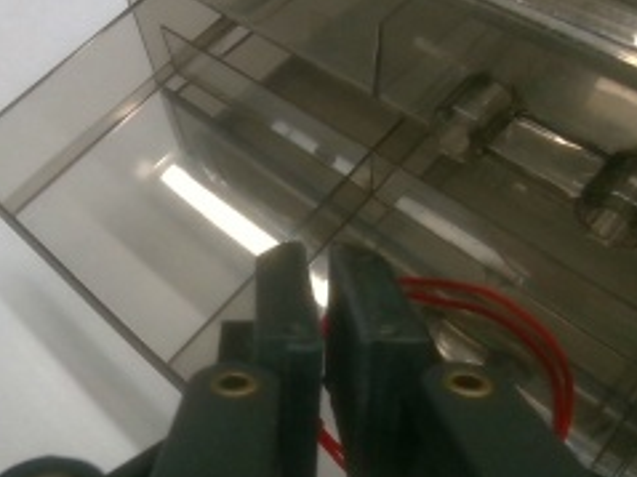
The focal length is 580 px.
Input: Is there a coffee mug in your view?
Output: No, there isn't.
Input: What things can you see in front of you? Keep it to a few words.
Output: Clear divided container, thin red strands, dark gripper fingers, pale surface
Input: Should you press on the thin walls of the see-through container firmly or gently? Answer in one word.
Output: Gently
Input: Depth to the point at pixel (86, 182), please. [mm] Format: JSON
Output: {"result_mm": 203}
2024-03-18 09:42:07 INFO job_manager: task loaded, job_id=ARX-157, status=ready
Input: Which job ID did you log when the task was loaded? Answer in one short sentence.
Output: The job ID is ARX-157.
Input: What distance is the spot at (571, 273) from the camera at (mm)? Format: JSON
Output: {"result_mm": 178}
